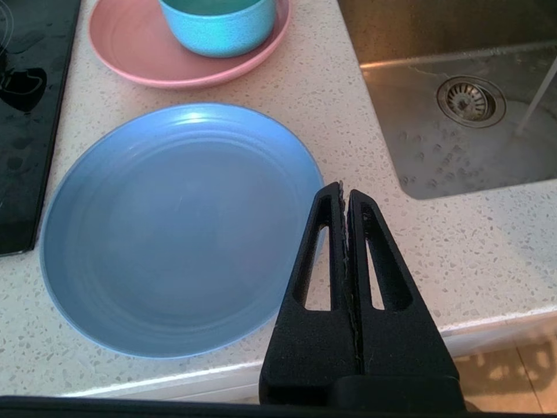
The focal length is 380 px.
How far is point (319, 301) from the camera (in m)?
0.269
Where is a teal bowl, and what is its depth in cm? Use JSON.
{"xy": [222, 28], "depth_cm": 33.7}
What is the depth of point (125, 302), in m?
0.265
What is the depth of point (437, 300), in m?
0.270
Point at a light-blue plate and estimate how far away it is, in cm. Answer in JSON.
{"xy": [178, 212], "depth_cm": 30.0}
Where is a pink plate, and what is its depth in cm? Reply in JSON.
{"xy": [137, 47], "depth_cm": 38.7}
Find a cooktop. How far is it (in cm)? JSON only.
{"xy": [3, 39], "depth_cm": 39.4}
